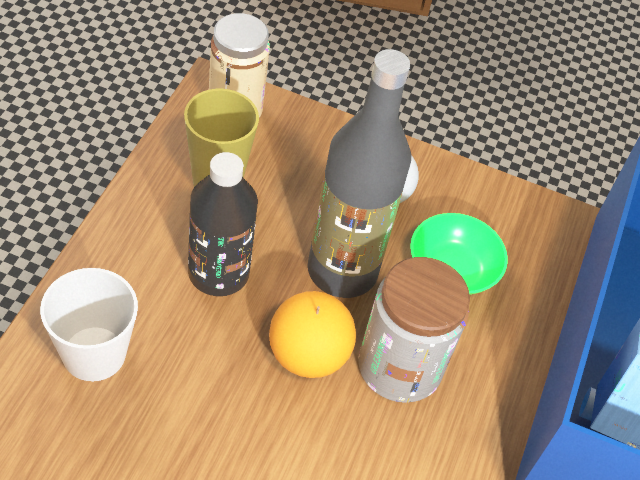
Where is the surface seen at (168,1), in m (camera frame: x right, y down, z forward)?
(-0.371, -0.583, 2.612)

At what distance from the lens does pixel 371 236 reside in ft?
3.36

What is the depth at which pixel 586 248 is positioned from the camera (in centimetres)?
118.3

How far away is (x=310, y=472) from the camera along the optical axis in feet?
3.24

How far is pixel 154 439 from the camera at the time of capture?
3.240 ft

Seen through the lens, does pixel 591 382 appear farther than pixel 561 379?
Yes

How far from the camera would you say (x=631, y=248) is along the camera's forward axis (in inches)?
46.72

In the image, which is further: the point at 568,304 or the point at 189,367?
the point at 568,304

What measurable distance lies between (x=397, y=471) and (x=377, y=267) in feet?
0.68

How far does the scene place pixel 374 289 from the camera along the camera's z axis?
3.663 feet

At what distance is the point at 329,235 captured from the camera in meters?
1.04

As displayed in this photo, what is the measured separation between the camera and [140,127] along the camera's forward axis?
7.748ft

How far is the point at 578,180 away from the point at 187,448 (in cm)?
163.6

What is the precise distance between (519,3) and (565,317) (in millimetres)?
1801

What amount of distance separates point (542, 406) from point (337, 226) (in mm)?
261

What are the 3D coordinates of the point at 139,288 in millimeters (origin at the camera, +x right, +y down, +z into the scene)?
(-183, 49, 1083)

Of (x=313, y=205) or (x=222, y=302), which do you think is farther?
(x=313, y=205)
